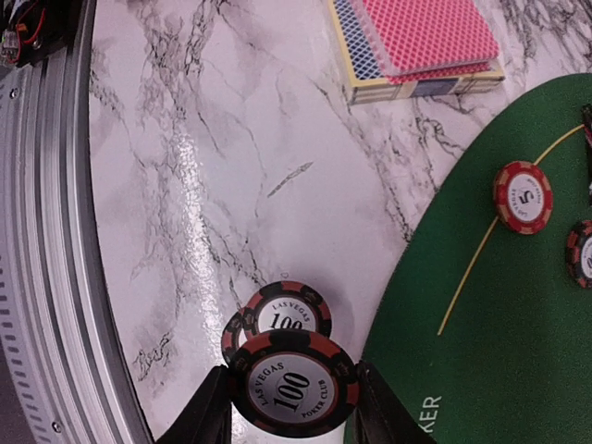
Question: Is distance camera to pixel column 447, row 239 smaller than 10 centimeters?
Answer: Nope

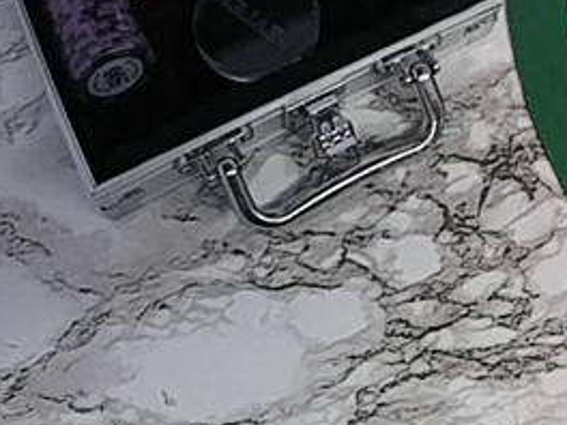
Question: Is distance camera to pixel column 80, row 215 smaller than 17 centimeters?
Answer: Nope

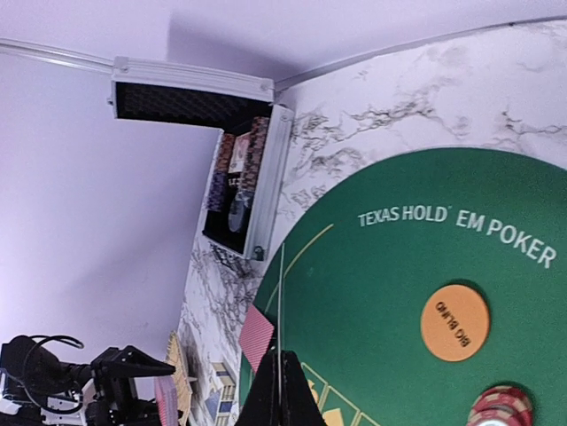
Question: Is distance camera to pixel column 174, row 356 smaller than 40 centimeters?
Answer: Nope

